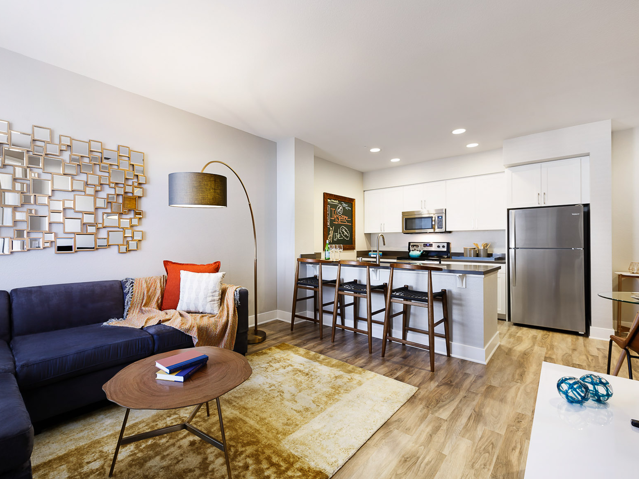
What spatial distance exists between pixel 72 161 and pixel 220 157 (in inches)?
64.1

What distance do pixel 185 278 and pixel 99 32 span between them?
2.08 metres

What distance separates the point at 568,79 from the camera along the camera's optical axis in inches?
120

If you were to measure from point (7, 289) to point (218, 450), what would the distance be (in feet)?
6.97

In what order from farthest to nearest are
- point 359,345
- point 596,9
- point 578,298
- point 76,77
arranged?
point 578,298
point 359,345
point 76,77
point 596,9

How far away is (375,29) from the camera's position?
7.35 feet

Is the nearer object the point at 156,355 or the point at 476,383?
the point at 156,355

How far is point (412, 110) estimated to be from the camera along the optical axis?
3588 millimetres

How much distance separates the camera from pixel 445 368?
297 centimetres

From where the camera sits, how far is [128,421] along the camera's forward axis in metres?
1.91

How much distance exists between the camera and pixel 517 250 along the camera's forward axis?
459 cm

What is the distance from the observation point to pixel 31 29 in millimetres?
2005

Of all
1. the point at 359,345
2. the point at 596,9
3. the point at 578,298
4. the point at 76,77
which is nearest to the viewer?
the point at 596,9

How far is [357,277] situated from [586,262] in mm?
2854

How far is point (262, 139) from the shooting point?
440 centimetres

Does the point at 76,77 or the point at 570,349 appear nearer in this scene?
the point at 76,77

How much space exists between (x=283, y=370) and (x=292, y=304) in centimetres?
148

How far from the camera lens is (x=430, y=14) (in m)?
2.14

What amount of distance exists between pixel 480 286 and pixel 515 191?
2.26 meters

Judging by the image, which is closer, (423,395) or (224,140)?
(423,395)

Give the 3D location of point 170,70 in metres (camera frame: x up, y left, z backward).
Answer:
(1.50, 1.34, -2.59)

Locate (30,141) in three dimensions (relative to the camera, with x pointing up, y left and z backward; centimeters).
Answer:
(81, 241, -229)

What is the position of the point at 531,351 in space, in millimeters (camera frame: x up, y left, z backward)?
(-1193, -2217, -3542)
